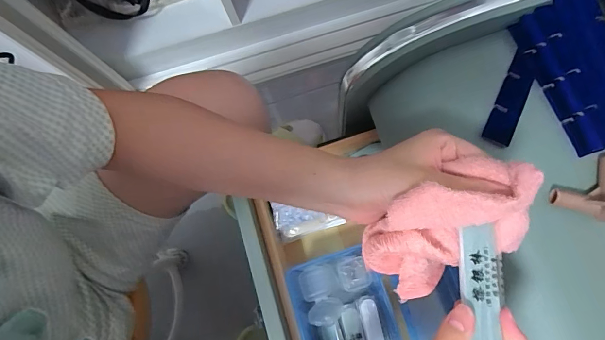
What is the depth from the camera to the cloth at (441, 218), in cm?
23.9
